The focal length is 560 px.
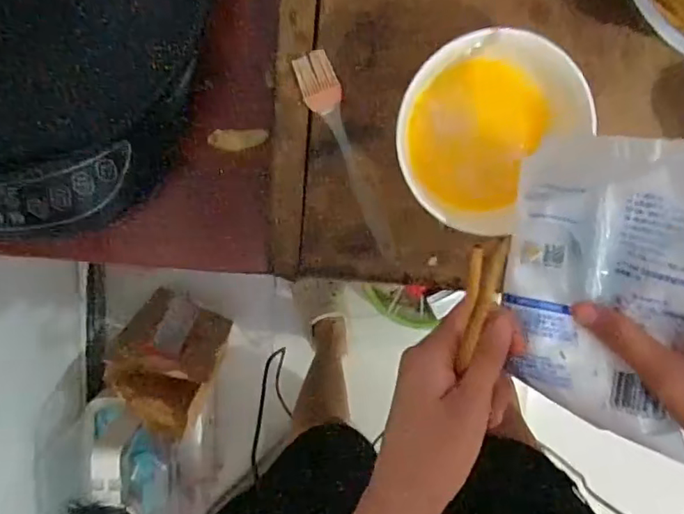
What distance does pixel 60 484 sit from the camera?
1.043 metres

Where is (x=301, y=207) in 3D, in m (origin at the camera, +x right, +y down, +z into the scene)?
(-0.030, -0.037, 0.417)

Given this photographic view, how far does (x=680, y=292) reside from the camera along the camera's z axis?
0.852 ft

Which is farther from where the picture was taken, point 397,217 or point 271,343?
point 271,343

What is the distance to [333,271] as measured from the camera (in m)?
0.424

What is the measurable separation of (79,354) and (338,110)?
0.920m

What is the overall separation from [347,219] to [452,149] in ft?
0.311

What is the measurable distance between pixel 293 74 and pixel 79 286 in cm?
83.3

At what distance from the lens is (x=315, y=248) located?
0.420 m

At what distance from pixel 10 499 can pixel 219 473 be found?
16.78 inches

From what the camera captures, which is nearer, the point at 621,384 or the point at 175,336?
the point at 621,384

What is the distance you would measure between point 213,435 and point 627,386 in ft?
3.517

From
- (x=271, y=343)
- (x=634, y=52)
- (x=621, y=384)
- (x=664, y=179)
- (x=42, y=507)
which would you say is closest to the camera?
(x=664, y=179)

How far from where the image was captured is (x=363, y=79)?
0.406m

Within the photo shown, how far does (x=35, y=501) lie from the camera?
975 mm

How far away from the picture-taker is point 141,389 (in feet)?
3.064

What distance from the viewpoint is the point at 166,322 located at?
1038 millimetres

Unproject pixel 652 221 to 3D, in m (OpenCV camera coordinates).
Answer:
(0.150, -0.017, 0.263)

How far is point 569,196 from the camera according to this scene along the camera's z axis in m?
0.285

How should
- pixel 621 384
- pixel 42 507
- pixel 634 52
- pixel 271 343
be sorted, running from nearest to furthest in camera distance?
pixel 621 384 < pixel 634 52 < pixel 42 507 < pixel 271 343

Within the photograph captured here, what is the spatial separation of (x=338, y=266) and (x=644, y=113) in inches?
10.15

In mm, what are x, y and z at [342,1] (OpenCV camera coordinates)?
(0, -182, 391)
